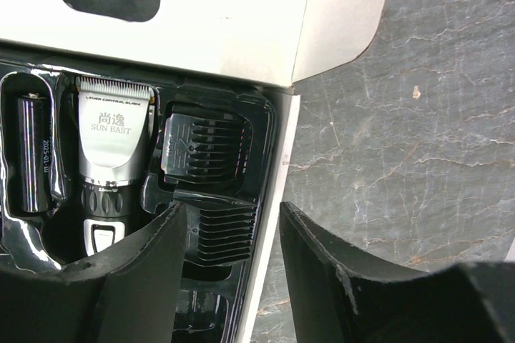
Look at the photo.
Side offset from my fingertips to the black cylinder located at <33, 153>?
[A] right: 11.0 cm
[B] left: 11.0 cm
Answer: B
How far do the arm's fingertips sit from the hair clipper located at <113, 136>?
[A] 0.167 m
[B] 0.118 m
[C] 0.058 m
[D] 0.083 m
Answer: D
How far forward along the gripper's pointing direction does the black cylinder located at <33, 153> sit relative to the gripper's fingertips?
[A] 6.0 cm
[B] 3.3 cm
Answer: B
